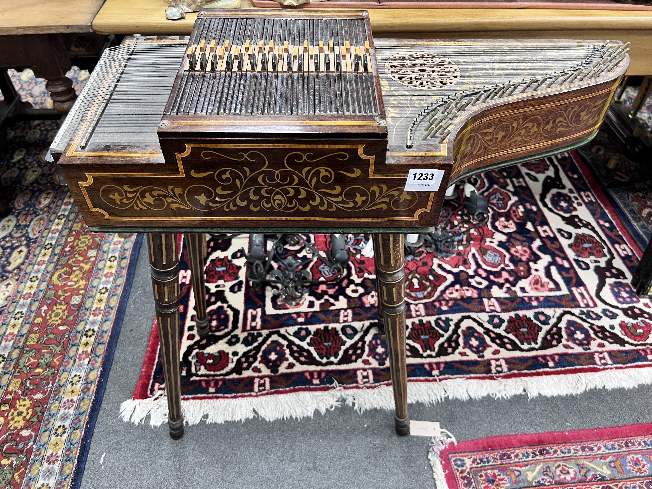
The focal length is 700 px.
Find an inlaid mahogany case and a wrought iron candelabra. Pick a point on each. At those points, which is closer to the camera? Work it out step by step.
Inlaid mahogany case: pixel (332, 123), depth ≈ 85.9 cm
Wrought iron candelabra: pixel (336, 254), depth ≈ 148.9 cm
Depths: 85.9 < 148.9
Answer: inlaid mahogany case
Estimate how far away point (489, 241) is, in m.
1.607
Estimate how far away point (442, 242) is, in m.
1.584
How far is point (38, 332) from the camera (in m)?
1.400
